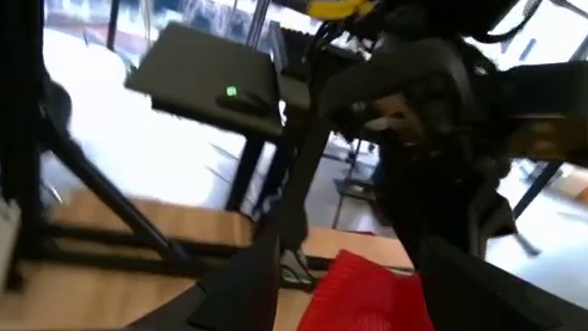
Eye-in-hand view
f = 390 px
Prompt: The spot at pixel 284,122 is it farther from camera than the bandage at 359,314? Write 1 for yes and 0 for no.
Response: 1

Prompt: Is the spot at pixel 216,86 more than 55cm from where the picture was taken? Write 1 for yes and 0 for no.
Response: 1

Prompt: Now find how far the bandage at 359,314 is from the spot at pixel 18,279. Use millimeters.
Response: Roughly 576mm in a straight line.

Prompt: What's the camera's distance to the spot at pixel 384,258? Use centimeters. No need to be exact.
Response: 84cm or so.

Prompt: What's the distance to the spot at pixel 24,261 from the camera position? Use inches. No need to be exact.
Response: Roughly 22in from the viewpoint.

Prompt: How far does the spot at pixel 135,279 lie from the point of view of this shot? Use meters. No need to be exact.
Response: Close to 0.60m.

